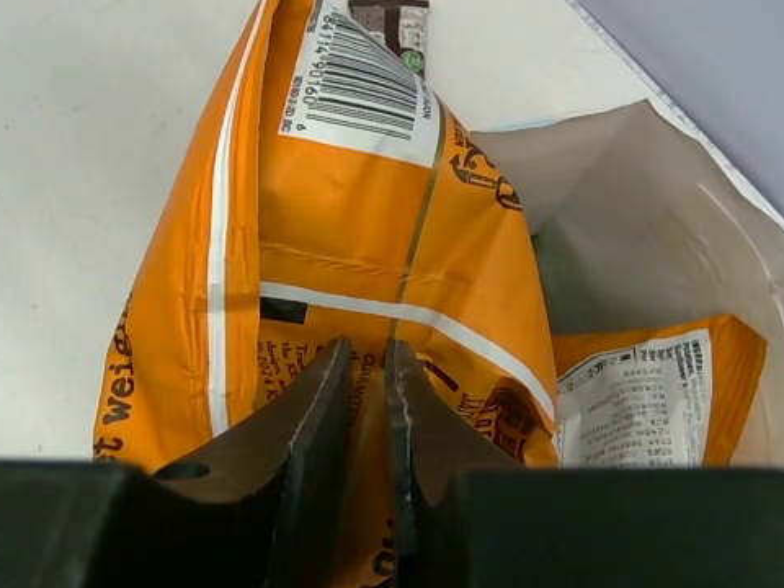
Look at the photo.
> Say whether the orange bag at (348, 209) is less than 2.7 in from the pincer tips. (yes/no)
Yes.
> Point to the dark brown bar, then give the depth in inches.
(391, 23), 18.9 in
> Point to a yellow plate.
I can't answer that: there isn't a yellow plate in the photo.
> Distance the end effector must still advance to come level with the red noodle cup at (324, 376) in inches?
I'd need a view that shows the red noodle cup, and this one doesn't.
